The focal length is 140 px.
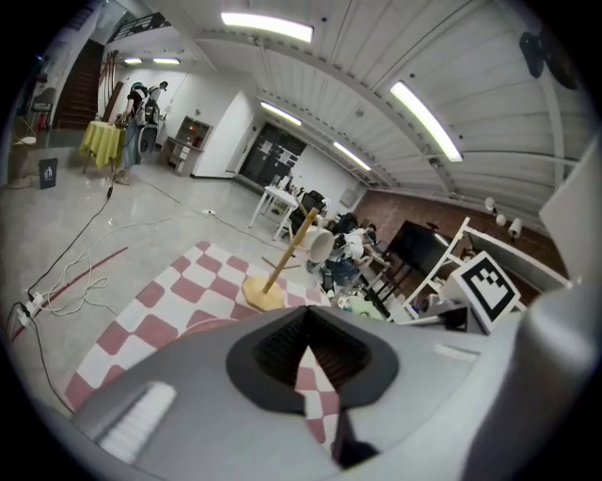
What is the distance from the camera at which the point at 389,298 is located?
2409 mm

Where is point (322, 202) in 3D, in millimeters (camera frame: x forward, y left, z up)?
(3171, -423, 839)

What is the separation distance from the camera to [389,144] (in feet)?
7.946

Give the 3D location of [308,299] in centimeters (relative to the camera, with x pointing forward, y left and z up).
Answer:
(58.1, -1.9, -26.1)

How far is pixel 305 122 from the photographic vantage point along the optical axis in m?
3.250

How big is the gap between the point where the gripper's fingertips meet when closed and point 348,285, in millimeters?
2811

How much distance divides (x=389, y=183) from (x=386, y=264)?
2.632 metres

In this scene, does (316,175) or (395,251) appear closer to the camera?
(395,251)

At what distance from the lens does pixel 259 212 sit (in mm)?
3387

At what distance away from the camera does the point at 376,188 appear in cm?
461.6

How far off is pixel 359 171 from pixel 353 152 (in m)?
1.411

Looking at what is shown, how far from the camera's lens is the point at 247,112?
2996 mm

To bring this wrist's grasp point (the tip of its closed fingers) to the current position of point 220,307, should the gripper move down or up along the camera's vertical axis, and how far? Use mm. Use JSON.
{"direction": "down", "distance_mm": 136}

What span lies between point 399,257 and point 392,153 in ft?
7.819

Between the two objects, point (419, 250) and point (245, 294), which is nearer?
point (245, 294)

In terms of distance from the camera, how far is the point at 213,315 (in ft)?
0.988

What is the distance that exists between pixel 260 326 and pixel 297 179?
5.253 metres

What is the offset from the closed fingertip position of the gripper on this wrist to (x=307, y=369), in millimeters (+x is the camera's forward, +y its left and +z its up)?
(194, -1, -305)

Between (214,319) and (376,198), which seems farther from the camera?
(376,198)

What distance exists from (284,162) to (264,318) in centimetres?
547.7

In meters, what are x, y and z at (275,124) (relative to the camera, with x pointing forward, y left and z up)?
(4.215, 1.027, 4.122)

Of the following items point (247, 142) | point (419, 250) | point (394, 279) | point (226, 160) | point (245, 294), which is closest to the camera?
point (245, 294)

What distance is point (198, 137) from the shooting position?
2367mm

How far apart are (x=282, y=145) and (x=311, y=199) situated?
9.890ft

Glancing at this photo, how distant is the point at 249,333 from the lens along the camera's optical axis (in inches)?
2.45

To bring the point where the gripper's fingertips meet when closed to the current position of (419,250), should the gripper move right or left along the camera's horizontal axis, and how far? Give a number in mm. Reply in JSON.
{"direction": "right", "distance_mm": 1939}

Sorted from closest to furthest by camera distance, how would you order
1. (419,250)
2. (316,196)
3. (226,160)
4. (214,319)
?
(214,319), (419,250), (316,196), (226,160)
